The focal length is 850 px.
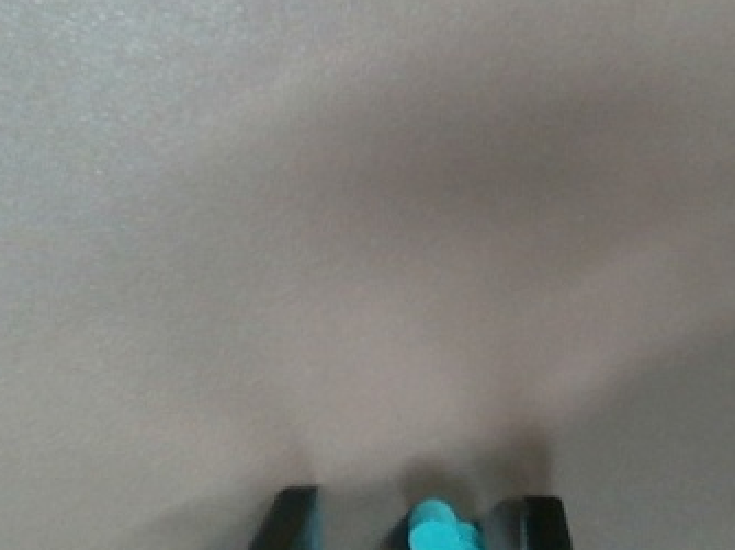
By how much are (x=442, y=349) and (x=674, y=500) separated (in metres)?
0.05

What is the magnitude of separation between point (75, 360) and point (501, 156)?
82 mm

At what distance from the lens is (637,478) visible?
156mm

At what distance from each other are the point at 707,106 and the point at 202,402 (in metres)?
0.10

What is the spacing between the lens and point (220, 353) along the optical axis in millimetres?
154

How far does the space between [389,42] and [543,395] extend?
6.8 cm

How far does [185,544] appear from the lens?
0.535 ft

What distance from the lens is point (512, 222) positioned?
146mm

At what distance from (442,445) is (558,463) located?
0.02 metres

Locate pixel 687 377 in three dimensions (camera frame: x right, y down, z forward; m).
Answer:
(0.059, 0.019, 0.151)

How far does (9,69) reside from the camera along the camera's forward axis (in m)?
0.14

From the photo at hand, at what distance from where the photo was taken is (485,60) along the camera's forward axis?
0.457 ft

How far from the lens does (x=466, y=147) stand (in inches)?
5.63

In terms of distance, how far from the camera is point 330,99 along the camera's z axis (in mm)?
143

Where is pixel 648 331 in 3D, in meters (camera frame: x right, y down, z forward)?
(0.051, 0.010, 0.149)

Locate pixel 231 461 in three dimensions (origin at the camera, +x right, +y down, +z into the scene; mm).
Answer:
(-24, 33, 159)

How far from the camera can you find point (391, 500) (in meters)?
0.16

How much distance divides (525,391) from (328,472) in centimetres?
3.9
